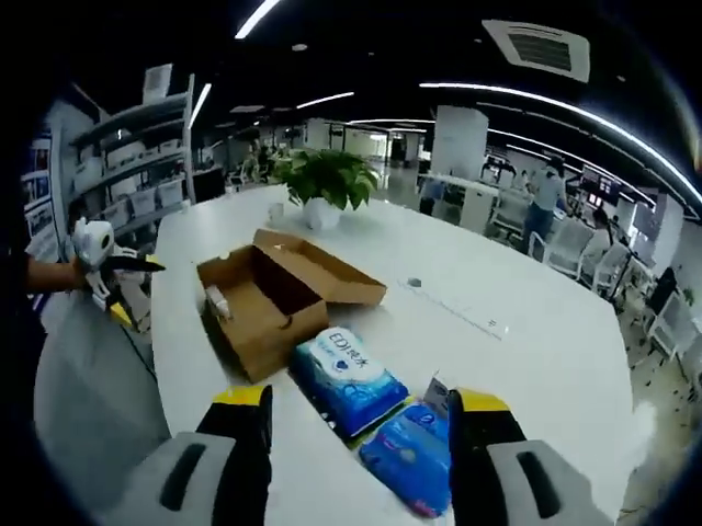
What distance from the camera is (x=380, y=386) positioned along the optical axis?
0.849 feet

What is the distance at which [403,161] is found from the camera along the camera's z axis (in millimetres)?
5392

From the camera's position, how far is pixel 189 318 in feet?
1.311

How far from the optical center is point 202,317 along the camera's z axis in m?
0.408

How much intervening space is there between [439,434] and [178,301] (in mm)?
596

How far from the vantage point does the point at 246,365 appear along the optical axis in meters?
0.275

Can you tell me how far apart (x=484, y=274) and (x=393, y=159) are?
5.783 metres

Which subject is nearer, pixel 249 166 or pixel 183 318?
pixel 183 318

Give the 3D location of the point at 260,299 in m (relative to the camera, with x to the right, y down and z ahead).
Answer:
(-0.220, 0.040, 0.472)

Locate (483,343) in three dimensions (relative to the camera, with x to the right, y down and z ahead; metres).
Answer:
(0.238, 0.122, 0.399)

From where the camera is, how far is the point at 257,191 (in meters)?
1.542

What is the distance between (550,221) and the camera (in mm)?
1908

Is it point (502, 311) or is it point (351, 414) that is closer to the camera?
point (351, 414)

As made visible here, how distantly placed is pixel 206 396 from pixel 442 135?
5793mm

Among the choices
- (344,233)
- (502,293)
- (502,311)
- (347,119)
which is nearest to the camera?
(502,311)

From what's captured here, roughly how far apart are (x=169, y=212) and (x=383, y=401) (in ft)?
7.774

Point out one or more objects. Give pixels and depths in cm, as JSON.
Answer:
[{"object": "brown cardboard shoe box", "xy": [255, 307], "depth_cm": 44.9}, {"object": "table", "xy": [527, 340], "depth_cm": 40.1}]

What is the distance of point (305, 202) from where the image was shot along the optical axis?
0.668 metres
